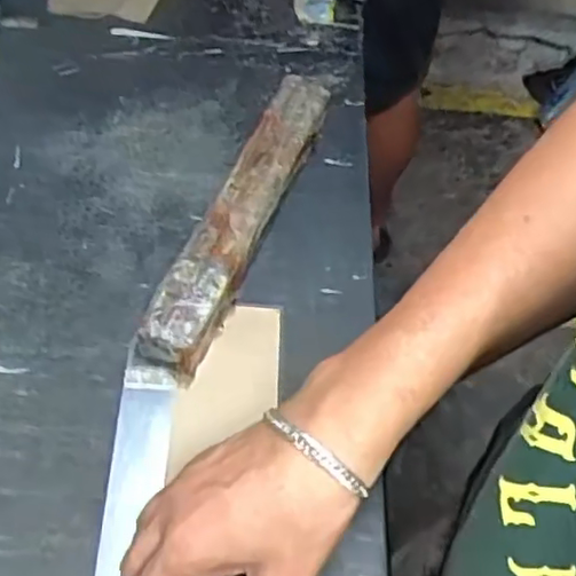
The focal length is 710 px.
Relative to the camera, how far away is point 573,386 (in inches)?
8.98

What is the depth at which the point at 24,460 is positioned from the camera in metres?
0.415

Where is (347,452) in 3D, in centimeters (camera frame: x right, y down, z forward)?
(2.6, 7.2, 30.8)

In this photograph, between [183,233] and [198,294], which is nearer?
[198,294]

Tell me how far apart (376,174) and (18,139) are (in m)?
1.220

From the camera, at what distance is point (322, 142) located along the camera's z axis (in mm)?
565

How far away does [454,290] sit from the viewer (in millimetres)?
325

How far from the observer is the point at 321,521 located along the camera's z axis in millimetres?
306

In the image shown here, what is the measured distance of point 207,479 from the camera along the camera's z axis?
0.326m

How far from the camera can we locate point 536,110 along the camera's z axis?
1.935 meters

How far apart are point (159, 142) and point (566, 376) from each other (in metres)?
0.417

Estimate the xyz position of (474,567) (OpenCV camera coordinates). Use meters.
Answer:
(0.071, 0.106, 0.267)

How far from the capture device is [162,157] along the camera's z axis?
22.14 inches

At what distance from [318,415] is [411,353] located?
5.0 centimetres

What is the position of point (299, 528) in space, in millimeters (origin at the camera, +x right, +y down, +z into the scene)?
(5, 104, 304)

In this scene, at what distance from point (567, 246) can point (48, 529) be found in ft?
1.012

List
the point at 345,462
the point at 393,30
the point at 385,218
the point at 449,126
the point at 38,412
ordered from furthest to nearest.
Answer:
the point at 449,126 → the point at 385,218 → the point at 393,30 → the point at 38,412 → the point at 345,462

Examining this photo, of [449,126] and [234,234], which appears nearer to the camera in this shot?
[234,234]

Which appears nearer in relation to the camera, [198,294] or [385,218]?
[198,294]

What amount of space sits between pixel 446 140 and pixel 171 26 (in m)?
1.338

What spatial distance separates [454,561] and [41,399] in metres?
0.272

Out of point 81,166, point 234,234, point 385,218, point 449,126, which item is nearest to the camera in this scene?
point 234,234

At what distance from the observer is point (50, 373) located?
0.445m
